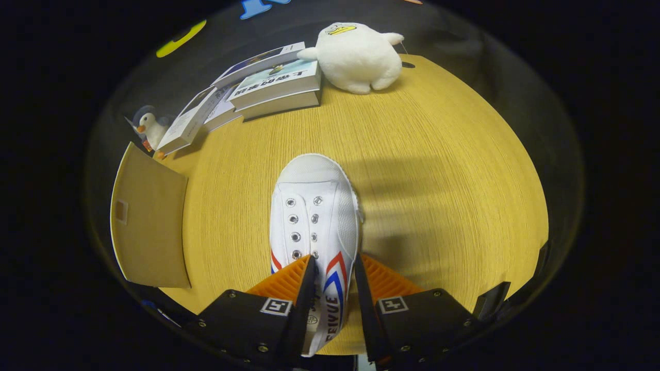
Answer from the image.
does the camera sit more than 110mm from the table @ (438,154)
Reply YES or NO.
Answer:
YES.
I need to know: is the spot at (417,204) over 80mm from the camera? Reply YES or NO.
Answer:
YES.
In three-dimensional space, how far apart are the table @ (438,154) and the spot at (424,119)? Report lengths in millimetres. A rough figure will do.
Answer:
74mm.
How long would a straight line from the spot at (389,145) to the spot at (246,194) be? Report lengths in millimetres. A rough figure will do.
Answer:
210mm.
